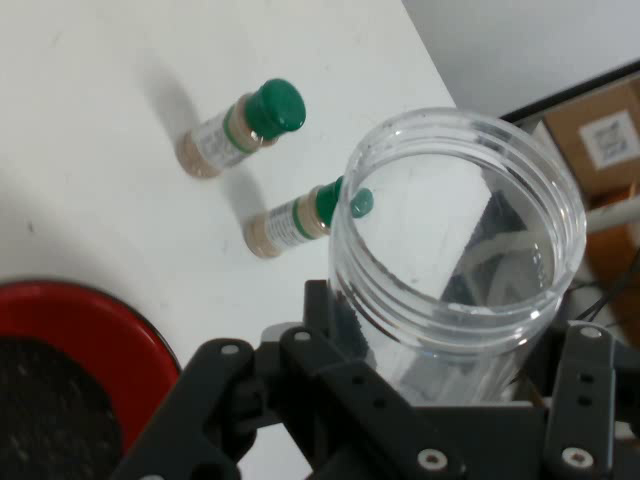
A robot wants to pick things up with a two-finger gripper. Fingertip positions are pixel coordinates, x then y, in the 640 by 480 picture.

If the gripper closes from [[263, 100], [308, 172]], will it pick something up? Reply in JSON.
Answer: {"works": false, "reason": "finger_hits_object"}

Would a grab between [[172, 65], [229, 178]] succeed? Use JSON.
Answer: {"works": false, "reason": "misses"}

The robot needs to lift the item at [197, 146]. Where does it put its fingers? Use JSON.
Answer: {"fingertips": [[233, 81], [279, 159]]}

